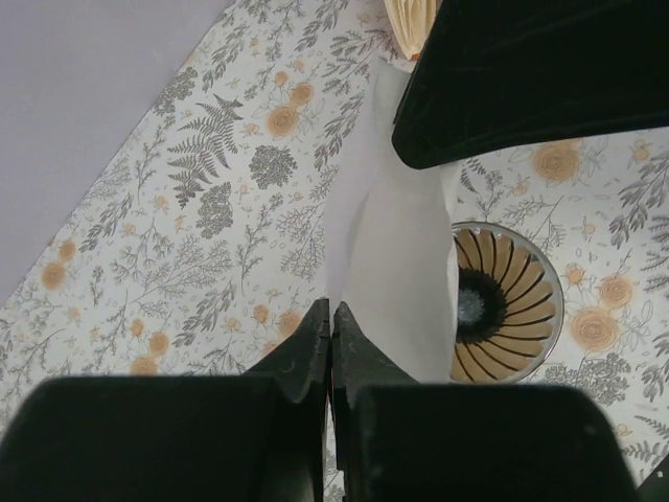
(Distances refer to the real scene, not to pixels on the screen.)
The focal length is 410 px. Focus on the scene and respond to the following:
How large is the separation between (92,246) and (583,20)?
61.3cm

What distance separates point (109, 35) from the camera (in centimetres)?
46.5

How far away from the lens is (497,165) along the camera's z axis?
0.43m

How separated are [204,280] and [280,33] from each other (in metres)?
0.33

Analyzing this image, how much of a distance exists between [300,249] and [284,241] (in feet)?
0.07

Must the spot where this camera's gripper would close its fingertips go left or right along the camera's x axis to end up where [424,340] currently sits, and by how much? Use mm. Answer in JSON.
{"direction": "right", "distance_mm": 31}

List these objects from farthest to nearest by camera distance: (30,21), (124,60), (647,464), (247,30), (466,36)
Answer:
(247,30), (124,60), (30,21), (647,464), (466,36)

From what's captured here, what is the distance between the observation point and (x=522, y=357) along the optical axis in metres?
0.28

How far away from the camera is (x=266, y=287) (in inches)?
18.92

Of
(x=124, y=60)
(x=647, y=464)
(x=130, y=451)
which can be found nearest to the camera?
(x=130, y=451)

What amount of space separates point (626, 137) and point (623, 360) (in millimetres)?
219

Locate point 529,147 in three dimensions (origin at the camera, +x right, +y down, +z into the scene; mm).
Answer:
(204, -113, 426)

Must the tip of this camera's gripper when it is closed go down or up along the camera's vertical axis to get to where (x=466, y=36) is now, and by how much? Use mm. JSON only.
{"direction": "up", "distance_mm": 66}

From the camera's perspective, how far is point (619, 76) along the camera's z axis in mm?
80

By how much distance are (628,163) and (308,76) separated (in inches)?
14.39

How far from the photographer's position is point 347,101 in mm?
487

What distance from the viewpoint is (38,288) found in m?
0.57

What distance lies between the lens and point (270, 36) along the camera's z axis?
52.9cm

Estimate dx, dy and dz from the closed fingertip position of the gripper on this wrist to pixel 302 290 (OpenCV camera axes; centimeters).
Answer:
(-3.6, 2.1, 31.9)

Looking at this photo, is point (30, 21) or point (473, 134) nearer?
point (473, 134)

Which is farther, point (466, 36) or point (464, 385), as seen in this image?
point (466, 36)

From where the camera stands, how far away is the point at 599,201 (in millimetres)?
402

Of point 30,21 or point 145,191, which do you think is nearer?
point 30,21

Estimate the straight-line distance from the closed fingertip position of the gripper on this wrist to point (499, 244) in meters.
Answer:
0.17

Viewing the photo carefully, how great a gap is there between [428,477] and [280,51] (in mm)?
570

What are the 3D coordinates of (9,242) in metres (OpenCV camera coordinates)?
(-0.429, -0.017, 0.530)

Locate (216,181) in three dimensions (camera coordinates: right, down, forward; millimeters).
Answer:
(-152, -93, 518)
